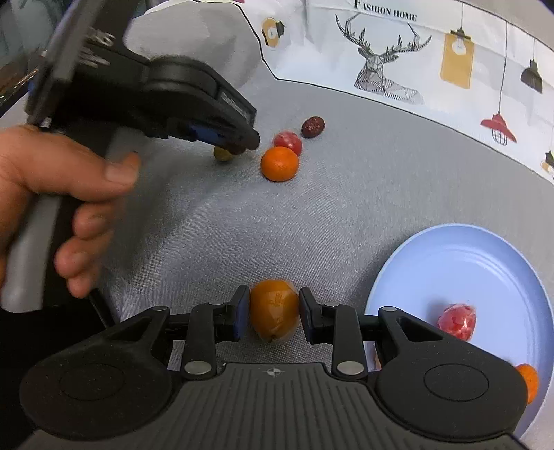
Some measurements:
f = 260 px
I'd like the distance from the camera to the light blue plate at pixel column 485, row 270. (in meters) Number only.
0.177
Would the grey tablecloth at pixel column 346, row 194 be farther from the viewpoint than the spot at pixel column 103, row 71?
yes
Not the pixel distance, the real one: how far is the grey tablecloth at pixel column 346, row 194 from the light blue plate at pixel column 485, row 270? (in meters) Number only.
0.158
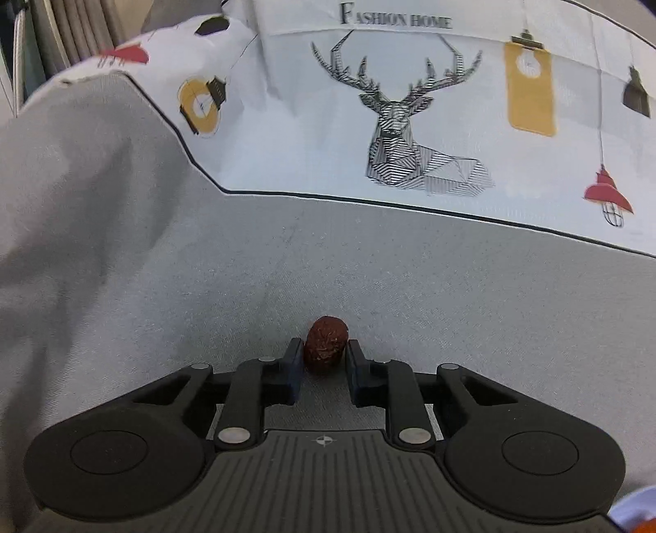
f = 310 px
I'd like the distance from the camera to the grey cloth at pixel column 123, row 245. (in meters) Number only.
0.207
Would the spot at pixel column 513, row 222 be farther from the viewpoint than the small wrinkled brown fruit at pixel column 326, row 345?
yes
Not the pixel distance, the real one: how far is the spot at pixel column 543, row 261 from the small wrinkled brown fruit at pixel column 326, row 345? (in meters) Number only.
0.189
